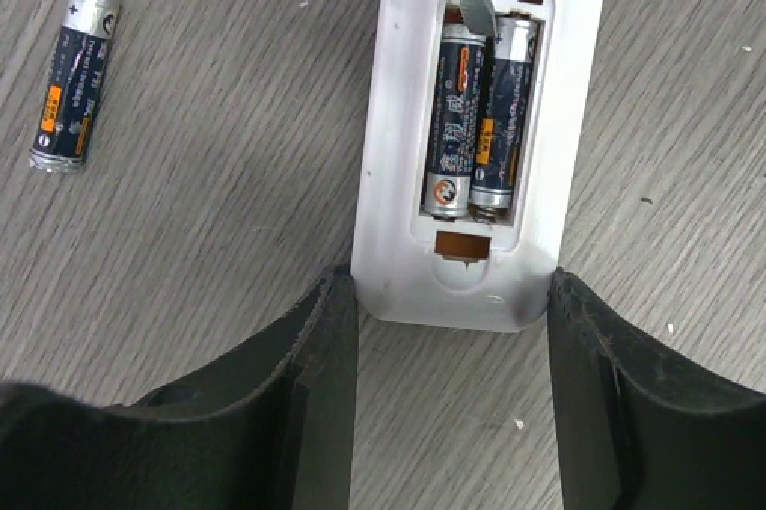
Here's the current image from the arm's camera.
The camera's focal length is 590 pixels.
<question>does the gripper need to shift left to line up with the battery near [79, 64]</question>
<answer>yes</answer>
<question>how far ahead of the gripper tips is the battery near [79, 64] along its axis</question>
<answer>0.027 meters</answer>
